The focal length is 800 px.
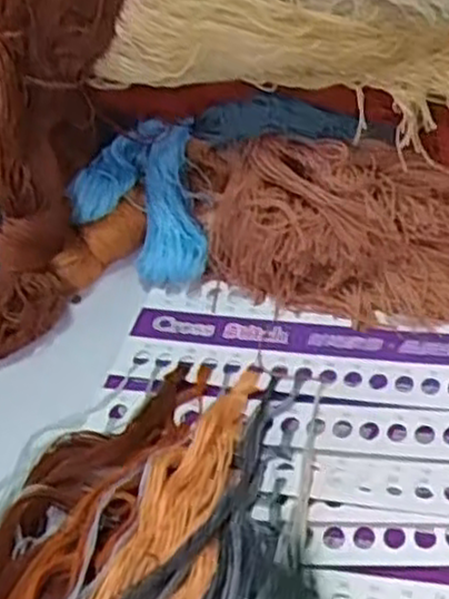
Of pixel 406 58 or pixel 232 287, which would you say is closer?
pixel 406 58

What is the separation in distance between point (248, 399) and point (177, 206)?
0.473 feet

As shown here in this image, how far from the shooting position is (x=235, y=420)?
1.324ft

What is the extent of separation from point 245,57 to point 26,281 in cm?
17.6

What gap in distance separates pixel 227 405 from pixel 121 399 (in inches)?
2.40

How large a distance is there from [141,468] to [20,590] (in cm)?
7.4

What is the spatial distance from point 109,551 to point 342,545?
0.337 feet

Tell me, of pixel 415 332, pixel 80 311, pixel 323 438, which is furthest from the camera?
pixel 80 311

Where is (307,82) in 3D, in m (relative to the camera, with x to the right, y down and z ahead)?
(0.045, -0.118, 0.431)

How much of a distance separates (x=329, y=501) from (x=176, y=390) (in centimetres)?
10.3

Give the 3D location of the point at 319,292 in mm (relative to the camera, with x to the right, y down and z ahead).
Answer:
(55, -4, 456)

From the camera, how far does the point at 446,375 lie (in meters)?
0.405

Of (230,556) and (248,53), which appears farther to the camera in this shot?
(248,53)

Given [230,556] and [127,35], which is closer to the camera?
[230,556]

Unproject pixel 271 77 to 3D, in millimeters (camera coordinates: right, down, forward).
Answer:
(26, -120, 428)

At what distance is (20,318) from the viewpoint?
18.09 inches

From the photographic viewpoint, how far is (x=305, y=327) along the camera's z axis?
0.446m

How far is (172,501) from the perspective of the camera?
1.198 feet

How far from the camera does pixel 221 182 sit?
0.497 meters

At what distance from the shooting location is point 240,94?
0.452 meters

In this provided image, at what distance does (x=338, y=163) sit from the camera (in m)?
0.443

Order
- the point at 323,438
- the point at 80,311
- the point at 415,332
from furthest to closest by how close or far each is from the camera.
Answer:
the point at 80,311 → the point at 415,332 → the point at 323,438

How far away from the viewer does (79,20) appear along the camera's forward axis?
425 millimetres
